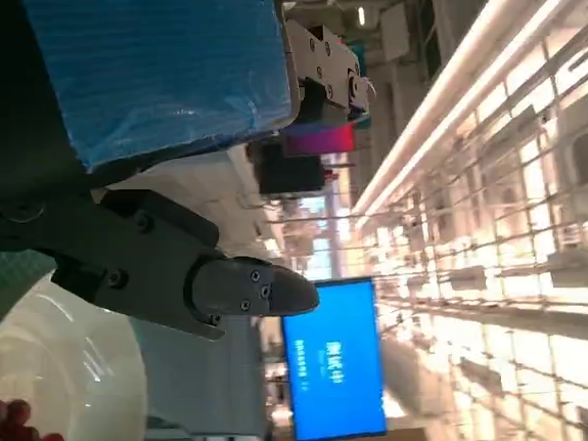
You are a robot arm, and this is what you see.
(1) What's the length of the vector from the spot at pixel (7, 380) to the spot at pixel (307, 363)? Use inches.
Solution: about 45.5 inches
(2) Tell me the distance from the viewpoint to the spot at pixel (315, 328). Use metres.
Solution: about 1.368 metres
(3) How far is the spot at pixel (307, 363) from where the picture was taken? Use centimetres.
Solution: about 135.4 centimetres
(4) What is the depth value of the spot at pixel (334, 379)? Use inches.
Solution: about 53.3 inches
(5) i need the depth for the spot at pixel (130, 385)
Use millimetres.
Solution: about 393 millimetres
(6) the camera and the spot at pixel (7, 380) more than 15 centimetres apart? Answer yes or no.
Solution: yes
